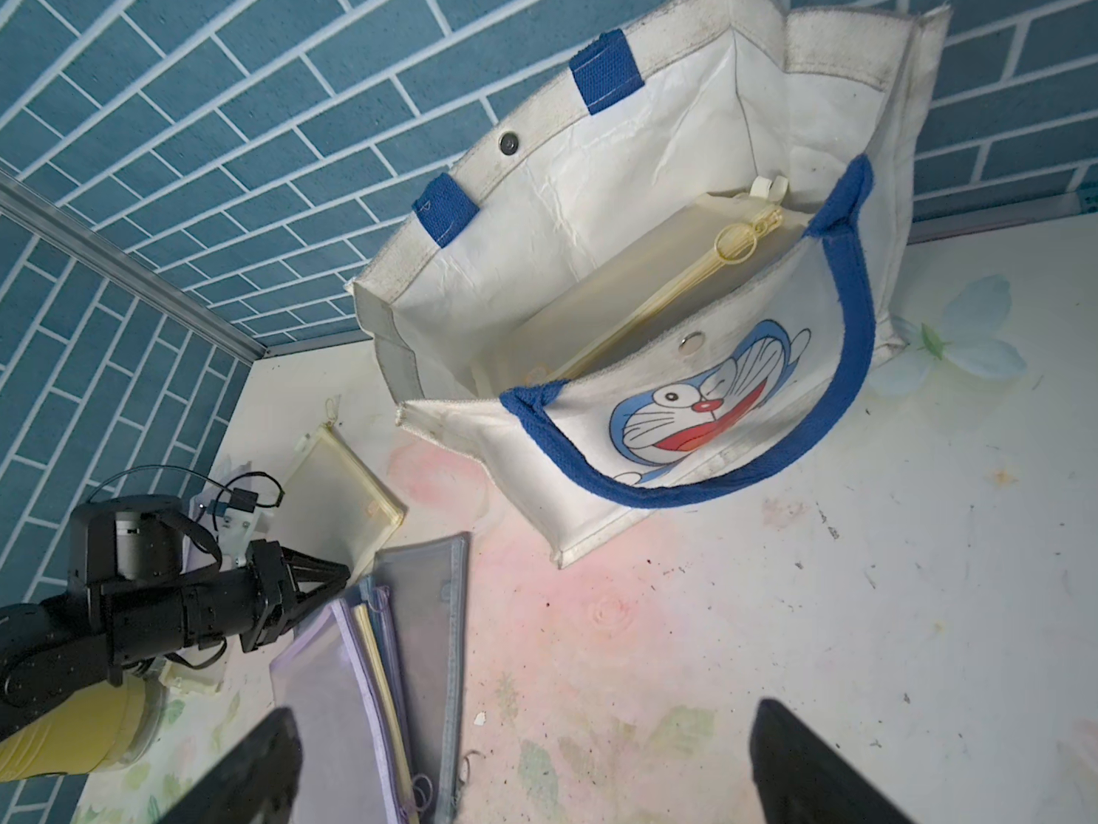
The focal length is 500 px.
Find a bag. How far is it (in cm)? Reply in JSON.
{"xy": [708, 98], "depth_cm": 33.5}
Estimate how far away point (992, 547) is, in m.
0.32
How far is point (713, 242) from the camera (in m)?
0.34
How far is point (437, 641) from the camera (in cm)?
48.1
